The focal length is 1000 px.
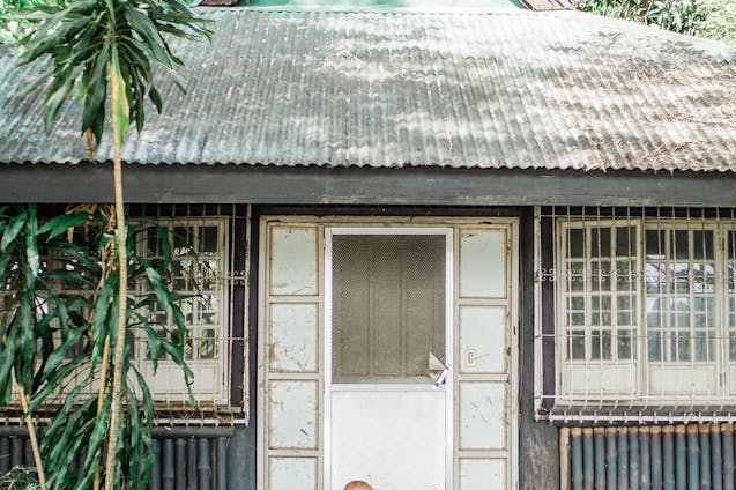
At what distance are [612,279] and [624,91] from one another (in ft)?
4.60

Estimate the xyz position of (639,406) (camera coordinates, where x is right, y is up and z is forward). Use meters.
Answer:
(1.77, -1.05, 6.43)

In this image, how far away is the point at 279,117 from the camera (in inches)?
256

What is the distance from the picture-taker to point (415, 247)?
23.4 feet

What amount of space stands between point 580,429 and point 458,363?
3.01 feet

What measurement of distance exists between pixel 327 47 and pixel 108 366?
336cm

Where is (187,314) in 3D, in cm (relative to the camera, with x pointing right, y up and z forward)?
(-118, -46, 659)

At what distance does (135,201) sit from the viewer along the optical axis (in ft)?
19.2

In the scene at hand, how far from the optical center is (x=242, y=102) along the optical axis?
22.2 feet

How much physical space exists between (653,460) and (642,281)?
1191 millimetres

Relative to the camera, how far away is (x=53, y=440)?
586 centimetres

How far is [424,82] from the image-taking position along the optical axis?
7176 millimetres

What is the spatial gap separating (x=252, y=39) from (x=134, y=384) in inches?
125

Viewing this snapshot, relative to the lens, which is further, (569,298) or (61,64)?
(569,298)

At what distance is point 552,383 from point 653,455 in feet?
2.73

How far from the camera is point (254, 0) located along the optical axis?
920 cm

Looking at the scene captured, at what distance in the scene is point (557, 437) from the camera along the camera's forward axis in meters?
6.54

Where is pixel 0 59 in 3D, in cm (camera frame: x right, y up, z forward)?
(-275, 138, 771)

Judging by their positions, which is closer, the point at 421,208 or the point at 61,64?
the point at 61,64

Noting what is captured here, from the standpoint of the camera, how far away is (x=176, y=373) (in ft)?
21.5
